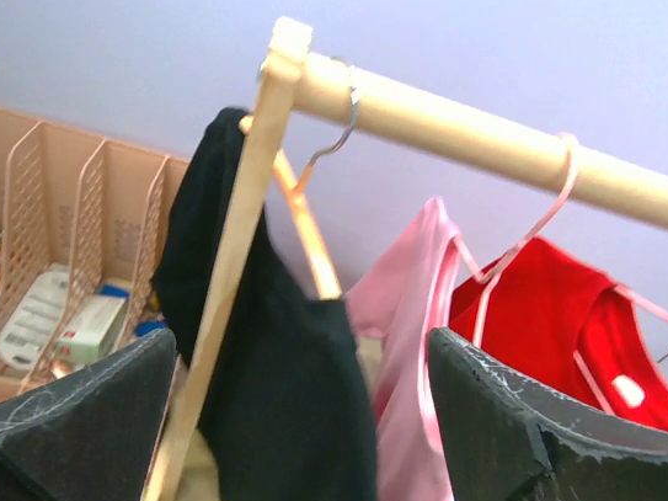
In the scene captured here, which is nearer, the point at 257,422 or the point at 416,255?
the point at 257,422

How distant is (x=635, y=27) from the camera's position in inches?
21.02

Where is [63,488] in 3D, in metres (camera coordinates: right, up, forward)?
(-0.047, -0.041, 0.081)

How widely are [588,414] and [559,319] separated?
44.7cm

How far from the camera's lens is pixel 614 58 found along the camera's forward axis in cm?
55.7

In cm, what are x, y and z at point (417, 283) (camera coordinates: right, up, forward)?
(7.8, -3.1, 45.0)

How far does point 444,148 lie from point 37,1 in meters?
0.523

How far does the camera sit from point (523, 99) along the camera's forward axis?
593 mm

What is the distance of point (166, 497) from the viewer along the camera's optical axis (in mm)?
559

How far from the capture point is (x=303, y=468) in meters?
0.308

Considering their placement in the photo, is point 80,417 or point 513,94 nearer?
point 80,417

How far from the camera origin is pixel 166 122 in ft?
2.033

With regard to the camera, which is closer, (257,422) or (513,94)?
(257,422)

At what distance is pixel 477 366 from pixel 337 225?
2.057ft

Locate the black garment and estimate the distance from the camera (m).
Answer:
(284,426), 0.328 m

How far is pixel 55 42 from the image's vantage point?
55.5cm

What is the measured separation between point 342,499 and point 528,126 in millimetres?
524

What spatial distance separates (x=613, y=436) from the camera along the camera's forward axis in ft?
0.219
